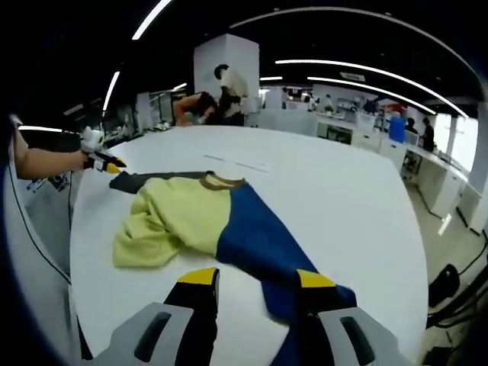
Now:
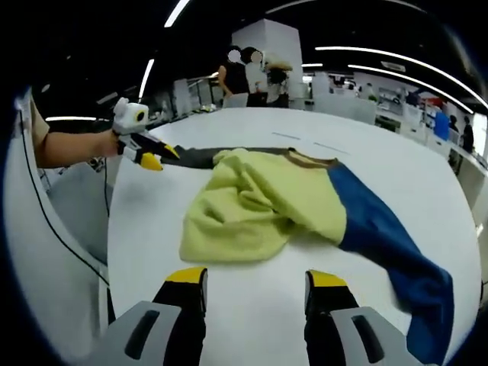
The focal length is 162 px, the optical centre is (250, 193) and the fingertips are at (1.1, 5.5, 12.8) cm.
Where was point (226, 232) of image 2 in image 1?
[135, 245]
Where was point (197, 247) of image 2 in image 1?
[119, 255]
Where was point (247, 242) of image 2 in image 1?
[149, 253]
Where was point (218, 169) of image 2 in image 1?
[136, 198]
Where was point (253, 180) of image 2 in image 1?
[153, 207]
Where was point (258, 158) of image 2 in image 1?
[164, 188]
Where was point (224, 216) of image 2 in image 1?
[132, 234]
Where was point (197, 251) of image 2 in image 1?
[119, 258]
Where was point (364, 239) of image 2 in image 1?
[234, 253]
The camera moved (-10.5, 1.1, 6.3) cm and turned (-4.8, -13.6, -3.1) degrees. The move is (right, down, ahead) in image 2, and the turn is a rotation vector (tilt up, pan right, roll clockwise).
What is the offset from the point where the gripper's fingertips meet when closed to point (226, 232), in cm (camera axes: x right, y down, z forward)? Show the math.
Match in image 1: (135, 245)
Lens distortion: too large to triangulate
Estimated depth ≈ 17.5 cm
Right of the camera = (x − centre x) × depth / focal length = (226 − 250) × 17.5 / 162 = -2.6 cm
Down from the camera = (y − centre y) × depth / focal length = (232 − 193) × 17.5 / 162 = 4.2 cm
Offset = (right, down, depth) − fingertips = (-2.6, 4.2, 17.5) − (1.1, 5.5, 12.8) = (-3.7, -1.3, 4.7) cm
Would closing now pinch that exact spot? no
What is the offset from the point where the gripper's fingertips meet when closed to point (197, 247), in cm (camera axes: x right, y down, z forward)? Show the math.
Match in image 1: (119, 255)
Lens distortion: too large to triangulate
Estimated depth ≈ 18.3 cm
Right of the camera ≈ -6.4 cm
Down from the camera ≈ 6.6 cm
Offset = (right, down, depth) − fingertips = (-6.4, 6.6, 18.3) − (1.1, 5.5, 12.8) = (-7.5, 1.1, 5.5) cm
Would closing now pinch that exact spot? no
